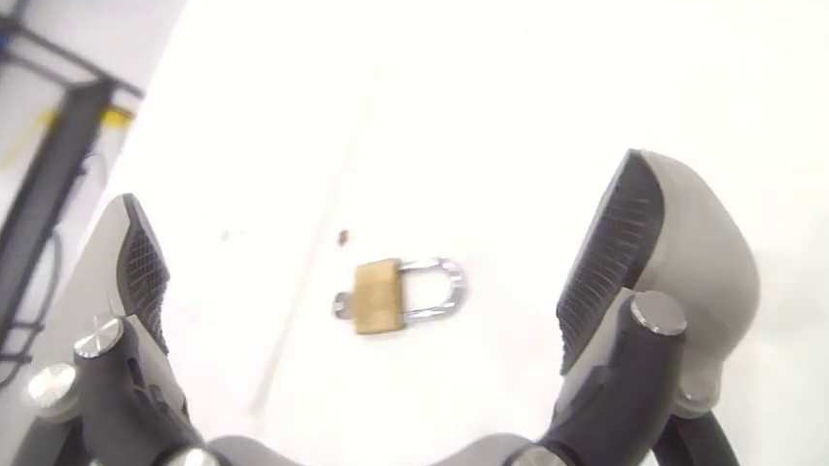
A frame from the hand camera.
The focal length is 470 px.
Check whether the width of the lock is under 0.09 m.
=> Yes.
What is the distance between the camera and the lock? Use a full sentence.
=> The lock lies at roughly 0.299 m from the camera.
